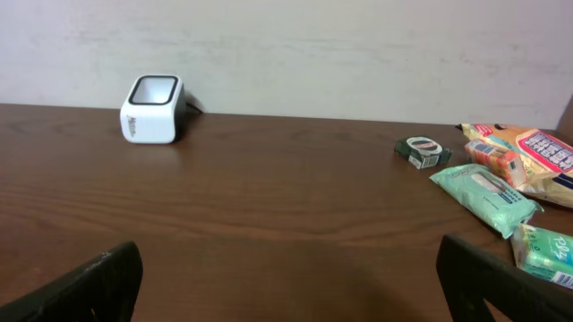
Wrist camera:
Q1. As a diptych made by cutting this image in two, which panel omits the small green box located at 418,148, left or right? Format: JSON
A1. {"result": "left"}

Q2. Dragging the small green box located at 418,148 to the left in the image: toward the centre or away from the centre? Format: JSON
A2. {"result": "toward the centre"}

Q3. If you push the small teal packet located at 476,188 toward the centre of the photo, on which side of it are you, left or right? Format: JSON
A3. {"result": "right"}

